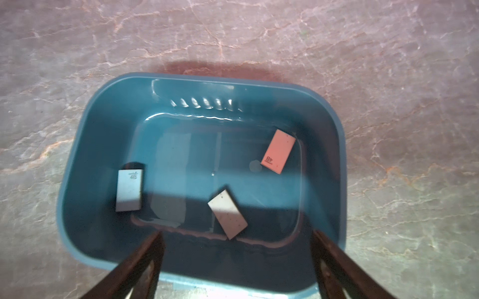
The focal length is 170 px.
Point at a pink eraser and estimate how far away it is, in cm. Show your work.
Pixel: (282, 143)
Endpoints: (270, 169), (287, 133)
Apparent span = sqrt((287 - 270)**2 + (169 - 133)**2) = 40 px
Physical span ~ 4.4 cm
Depth = focal length * physical span / apparent span = 170 * 4.4 / 40 = 18.7 cm
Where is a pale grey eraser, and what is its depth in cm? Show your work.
Pixel: (128, 189)
Endpoints: (117, 190), (141, 191)
Apparent span = sqrt((141 - 117)**2 + (191 - 190)**2) = 24 px
Physical span ~ 2.7 cm
Depth = focal length * physical span / apparent span = 170 * 2.7 / 24 = 19.1 cm
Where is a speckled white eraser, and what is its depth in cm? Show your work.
Pixel: (230, 218)
Endpoints: (218, 220), (237, 208)
Apparent span = sqrt((237 - 218)**2 + (220 - 208)**2) = 22 px
Physical span ~ 2.4 cm
Depth = focal length * physical span / apparent span = 170 * 2.4 / 22 = 18.5 cm
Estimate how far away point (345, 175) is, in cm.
13.7
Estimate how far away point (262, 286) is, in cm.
12.7
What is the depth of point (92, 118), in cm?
16.8
